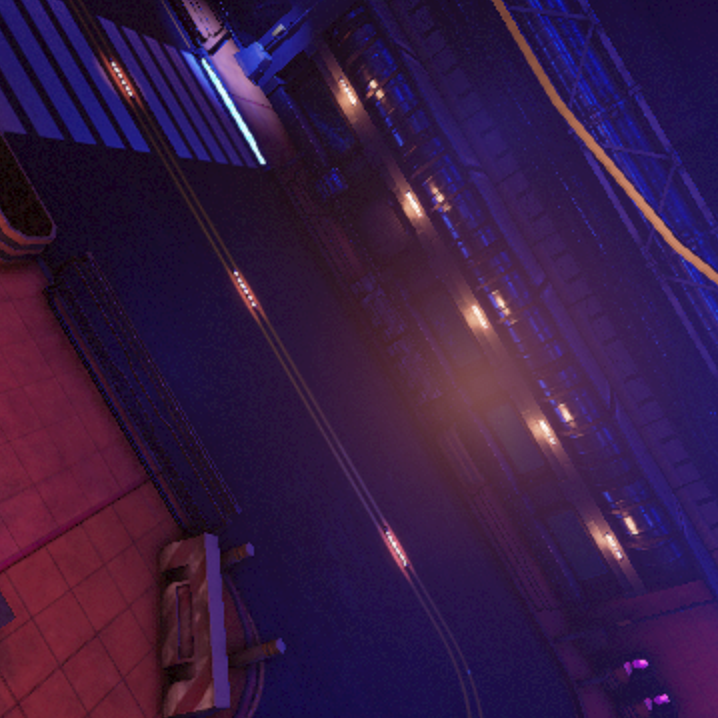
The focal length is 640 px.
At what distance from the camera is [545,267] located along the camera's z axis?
24.5 m

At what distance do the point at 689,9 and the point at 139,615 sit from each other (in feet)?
116

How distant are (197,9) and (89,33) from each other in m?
9.08

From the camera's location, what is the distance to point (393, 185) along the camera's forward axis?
2563cm

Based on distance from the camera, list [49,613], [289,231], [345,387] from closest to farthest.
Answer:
[49,613], [345,387], [289,231]

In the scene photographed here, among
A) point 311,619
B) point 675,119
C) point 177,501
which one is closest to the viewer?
point 177,501

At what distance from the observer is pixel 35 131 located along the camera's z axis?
12.6m

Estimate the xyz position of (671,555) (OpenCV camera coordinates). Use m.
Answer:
(11.53, 7.49, 25.56)

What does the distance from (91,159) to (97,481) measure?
7.99 m

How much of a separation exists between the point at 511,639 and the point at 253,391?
12577 millimetres

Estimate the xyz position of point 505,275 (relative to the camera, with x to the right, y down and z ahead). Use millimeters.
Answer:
(5250, -3053, 25060)

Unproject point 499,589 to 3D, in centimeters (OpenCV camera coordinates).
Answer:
(460, 788, 2219)

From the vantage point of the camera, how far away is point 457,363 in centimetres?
2698

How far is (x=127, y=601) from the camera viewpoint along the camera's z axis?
8.78m

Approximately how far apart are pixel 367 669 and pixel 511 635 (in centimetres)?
930

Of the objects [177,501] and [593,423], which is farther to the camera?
[593,423]

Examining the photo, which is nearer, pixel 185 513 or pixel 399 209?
pixel 185 513

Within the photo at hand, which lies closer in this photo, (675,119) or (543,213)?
(543,213)

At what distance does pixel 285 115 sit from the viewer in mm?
26313

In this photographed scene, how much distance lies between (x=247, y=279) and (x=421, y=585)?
9.58 meters

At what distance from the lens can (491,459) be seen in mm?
26619

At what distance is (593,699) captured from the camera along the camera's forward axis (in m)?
24.3

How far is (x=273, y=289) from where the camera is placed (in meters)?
18.6
